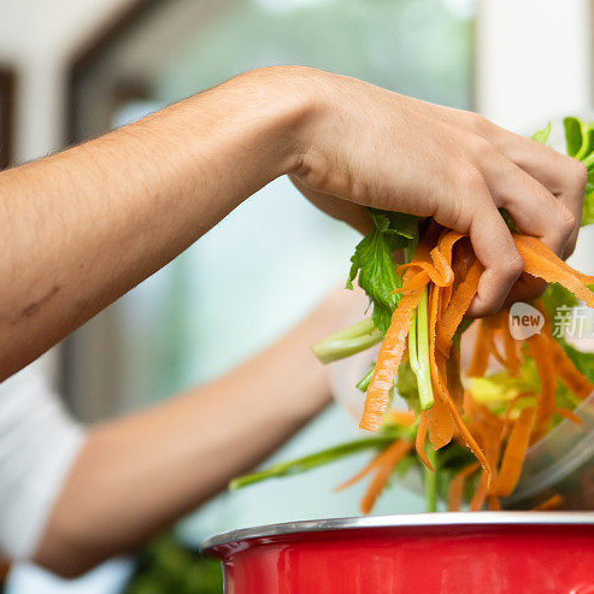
<question>Estimate how far from the lens the green leafy vegetable seen at (x=315, y=459) is. (in centimetres) Round it. Number only.</question>
<answer>106</answer>
<question>Would you say the orange carrot shaving seen at (x=388, y=363) sits under 50 cm away from the camera?</question>
<answer>No.</answer>
<question>Tell me the distance between the camera and the spot at (x=22, y=484). (in centimetres) Round it. Number only.</question>
<answer>136</answer>
<question>In terms of distance to the camera, which is greater: the spot at (x=572, y=70) or the spot at (x=203, y=157)?</question>
<answer>spot at (x=572, y=70)</answer>
<question>Would the spot at (x=224, y=430) be more than 60 cm from the camera in this shot?</question>
<answer>Yes.</answer>
